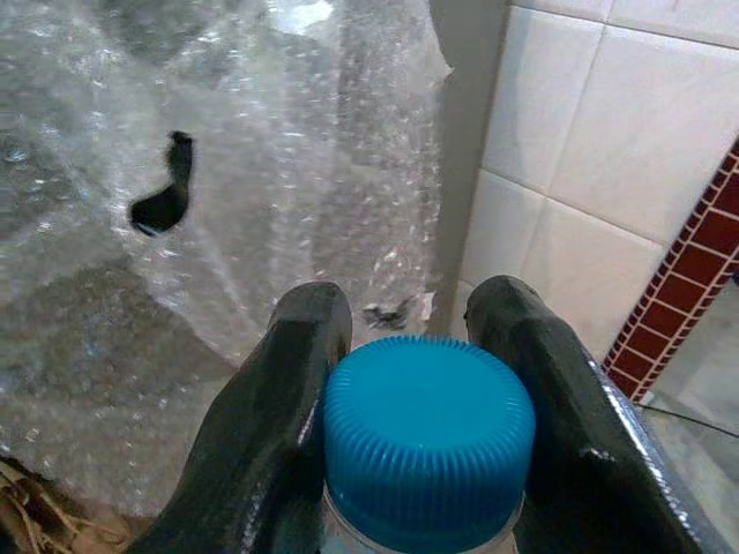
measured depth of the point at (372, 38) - 30 cm.
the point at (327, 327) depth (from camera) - 8 cm.
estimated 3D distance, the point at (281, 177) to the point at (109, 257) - 9 cm.
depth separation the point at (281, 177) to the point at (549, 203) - 44 cm.
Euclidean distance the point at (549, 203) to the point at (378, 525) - 70 cm.
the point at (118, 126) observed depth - 19 cm.
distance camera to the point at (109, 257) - 23 cm.
